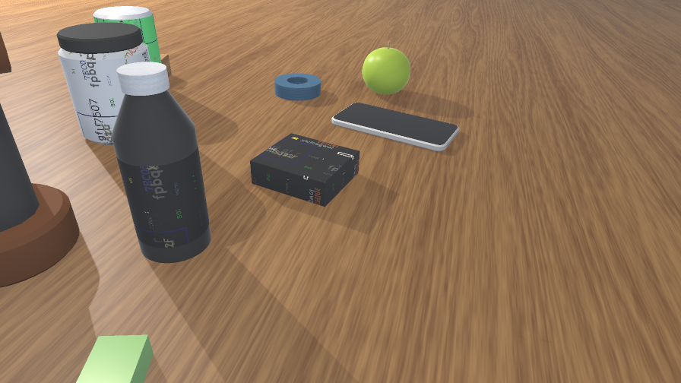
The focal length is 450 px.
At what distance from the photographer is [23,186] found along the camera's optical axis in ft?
1.041

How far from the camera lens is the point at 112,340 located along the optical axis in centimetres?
25.8

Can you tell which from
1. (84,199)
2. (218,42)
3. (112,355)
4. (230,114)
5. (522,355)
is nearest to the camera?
(112,355)

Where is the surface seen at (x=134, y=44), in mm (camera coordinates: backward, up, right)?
(-471, 156, -218)

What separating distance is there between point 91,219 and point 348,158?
0.775 ft

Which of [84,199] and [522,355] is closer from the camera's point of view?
[522,355]

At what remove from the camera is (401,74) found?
25.20 inches

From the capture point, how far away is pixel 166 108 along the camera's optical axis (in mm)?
294

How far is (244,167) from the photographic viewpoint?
471mm

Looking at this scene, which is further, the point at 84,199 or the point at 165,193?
the point at 84,199

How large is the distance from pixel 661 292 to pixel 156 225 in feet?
1.237

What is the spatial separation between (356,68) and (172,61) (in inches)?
12.77

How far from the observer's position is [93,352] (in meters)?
0.250

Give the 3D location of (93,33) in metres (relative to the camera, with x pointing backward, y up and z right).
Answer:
(-0.459, 0.163, -0.254)

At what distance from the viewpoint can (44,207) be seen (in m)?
0.337

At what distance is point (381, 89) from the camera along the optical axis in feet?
2.138

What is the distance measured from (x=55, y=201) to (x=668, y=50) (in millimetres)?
1190
